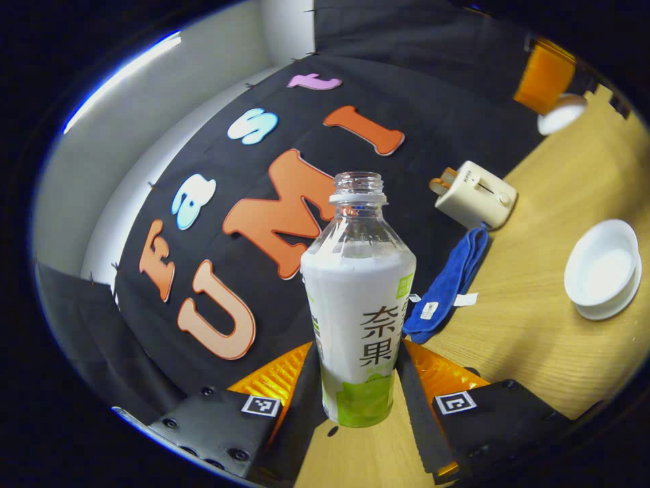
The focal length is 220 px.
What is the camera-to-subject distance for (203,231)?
67.1 centimetres

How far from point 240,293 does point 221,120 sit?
0.963 metres

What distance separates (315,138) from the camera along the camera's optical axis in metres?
0.687

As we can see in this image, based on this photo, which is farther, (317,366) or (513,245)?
(513,245)

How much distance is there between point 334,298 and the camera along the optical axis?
0.293 feet

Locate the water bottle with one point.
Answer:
(358, 298)

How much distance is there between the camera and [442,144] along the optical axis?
0.530 metres

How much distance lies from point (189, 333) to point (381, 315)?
2.563 ft

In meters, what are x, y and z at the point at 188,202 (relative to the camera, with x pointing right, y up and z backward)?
(-0.558, 0.190, -0.738)

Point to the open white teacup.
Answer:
(602, 264)

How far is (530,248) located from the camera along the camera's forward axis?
0.755 feet

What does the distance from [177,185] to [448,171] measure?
3.485ft

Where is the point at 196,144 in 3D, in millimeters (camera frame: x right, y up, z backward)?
(-667, 560, -845)

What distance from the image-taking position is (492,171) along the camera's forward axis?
47.5 centimetres

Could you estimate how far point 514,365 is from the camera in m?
0.121

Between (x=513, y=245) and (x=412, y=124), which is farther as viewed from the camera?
(x=412, y=124)

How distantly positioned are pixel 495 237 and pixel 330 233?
49.5cm

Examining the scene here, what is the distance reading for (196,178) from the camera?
0.762 meters

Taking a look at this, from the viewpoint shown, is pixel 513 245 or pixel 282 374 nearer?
pixel 282 374
